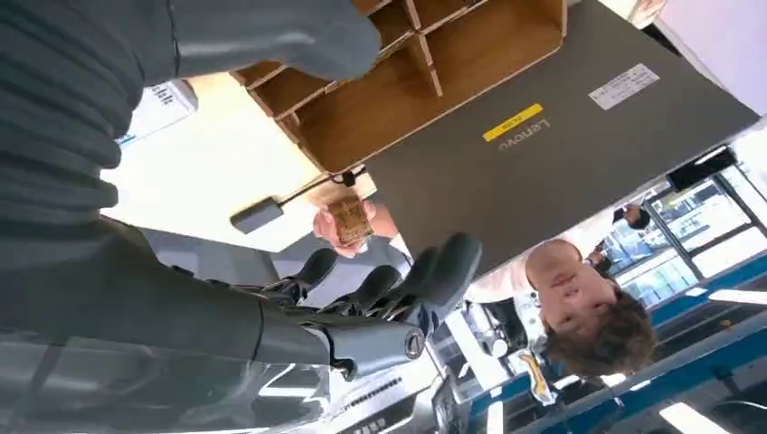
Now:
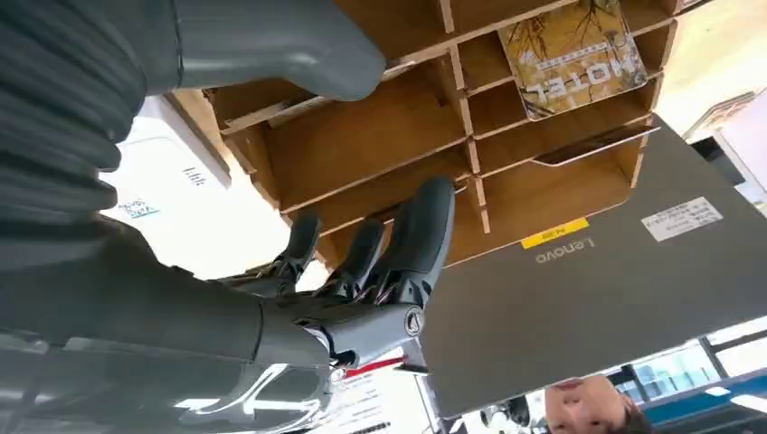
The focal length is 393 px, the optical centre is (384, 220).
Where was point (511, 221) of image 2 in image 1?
[461, 84]
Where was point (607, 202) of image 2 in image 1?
[542, 50]
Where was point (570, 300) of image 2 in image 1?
[534, 177]
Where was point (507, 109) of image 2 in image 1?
out of view
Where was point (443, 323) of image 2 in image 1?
[423, 221]
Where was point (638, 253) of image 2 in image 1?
[589, 124]
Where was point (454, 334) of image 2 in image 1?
[435, 228]
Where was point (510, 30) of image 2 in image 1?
out of view
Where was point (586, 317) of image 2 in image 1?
[550, 188]
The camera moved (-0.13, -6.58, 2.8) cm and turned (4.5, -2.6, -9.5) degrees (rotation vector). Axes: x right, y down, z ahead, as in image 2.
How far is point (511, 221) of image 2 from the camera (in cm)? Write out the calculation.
Same point in image 1: (461, 84)
Lens distortion: small
With the camera's turn undone = (461, 84) rotated by (-4.5, 2.6, 9.5) degrees = (496, 132)
Shift in y = 132 - 221 = -89 px
Pixels from centre = 132 - 220 = -88 px
Depth = (focal length · move down - pixels from centre · move ahead) / shift = (393 · (-6.58) - (-88) · 2.8) / (-89) = (-2585.94 - (-246.4)) / (-89) = -2339.54 / (-89) = 26.3 cm
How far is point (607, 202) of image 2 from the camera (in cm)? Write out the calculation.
Same point in image 1: (542, 50)
Lens distortion: small
With the camera's turn undone = (542, 50) rotated by (-4.5, 2.6, 9.5) degrees = (582, 112)
Shift in y = 112 - 202 = -90 px
Pixels from centre = 112 - 220 = -108 px
Depth = (focal length · move down - pixels from centre · move ahead) / shift = (393 · (-6.58) - (-108) · 2.8) / (-90) = (-2585.94 - (-302.4)) / (-90) = -2283.54 / (-90) = 25.4 cm
